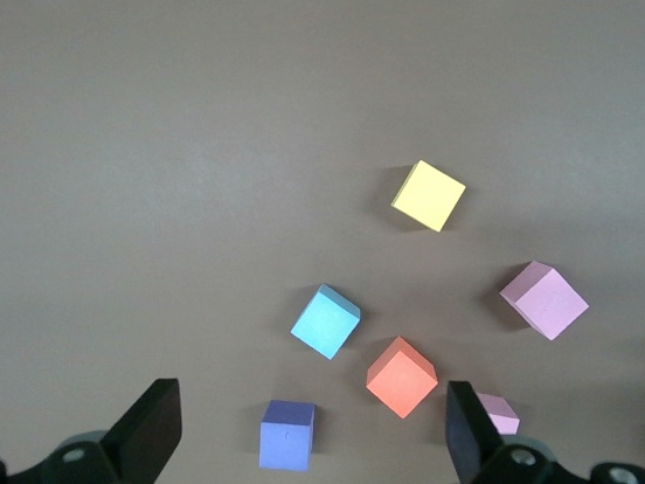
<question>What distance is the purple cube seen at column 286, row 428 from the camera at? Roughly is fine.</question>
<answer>55 cm</answer>
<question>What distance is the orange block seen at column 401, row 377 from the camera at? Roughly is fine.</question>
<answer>54 cm</answer>
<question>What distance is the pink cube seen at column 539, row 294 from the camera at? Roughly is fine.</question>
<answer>52 cm</answer>
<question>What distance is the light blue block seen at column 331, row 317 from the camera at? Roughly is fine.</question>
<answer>54 cm</answer>
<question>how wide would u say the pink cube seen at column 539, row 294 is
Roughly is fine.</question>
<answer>8 cm</answer>
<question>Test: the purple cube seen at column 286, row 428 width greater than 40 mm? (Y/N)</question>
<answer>Y</answer>
